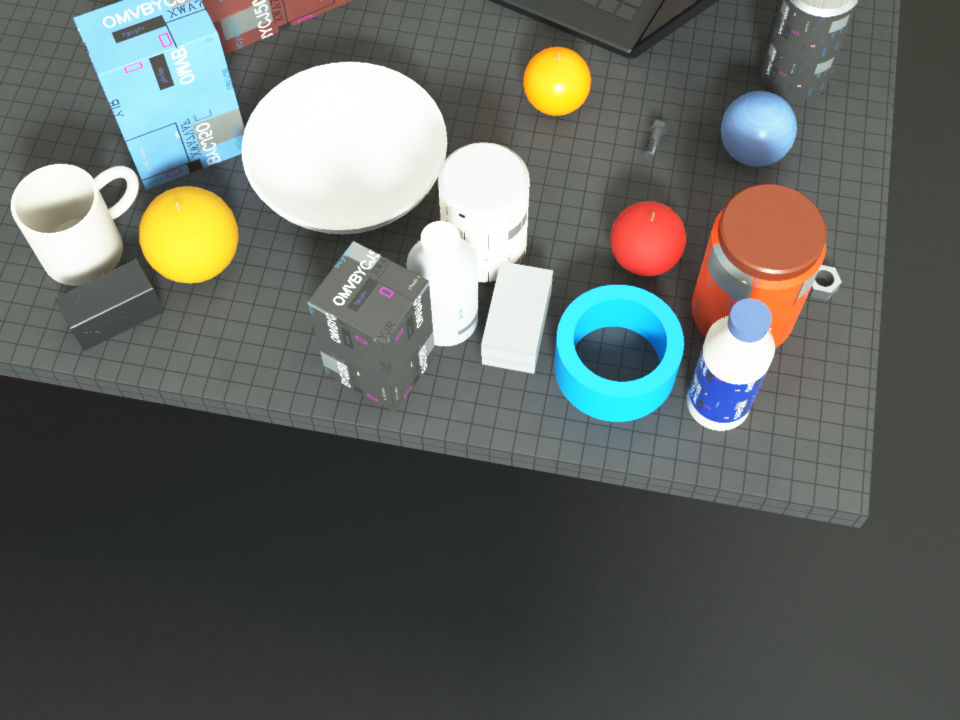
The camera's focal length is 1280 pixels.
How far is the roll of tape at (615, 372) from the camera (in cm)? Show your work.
Physical span ≈ 11.2 cm
Endpoints: (608, 420), (628, 286)
Span in pixels = √((628 − 608)² + (420 − 286)²) = 135 px
Distance = focal length × physical span / span in pixels = 1280 × 11.2 / 135 = 106.2 cm
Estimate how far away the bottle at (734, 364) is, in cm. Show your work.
Physical span ≈ 5.0 cm
Endpoints: (701, 353), (765, 374)
Span in pixels = √((765 − 701)² + (374 − 353)²) = 67 px
Distance = focal length × physical span / span in pixels = 1280 × 5.0 / 67 = 95.5 cm
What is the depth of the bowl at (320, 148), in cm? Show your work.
Physical span ≈ 18.0 cm
Endpoints: (242, 148), (446, 148)
Span in pixels = 446 − 242 = 204 px
Distance = focal length × physical span / span in pixels = 1280 × 18.0 / 204 = 112.9 cm
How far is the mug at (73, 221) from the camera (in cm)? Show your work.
Physical span ≈ 10.4 cm
Endpoints: (71, 285), (75, 166)
Span in pixels = √((75 − 71)² + (285 − 166)²) = 119 px
Distance = focal length × physical span / span in pixels = 1280 × 10.4 / 119 = 111.9 cm
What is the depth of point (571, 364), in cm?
102.7
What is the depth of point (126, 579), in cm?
194.6
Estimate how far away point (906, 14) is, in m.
2.433
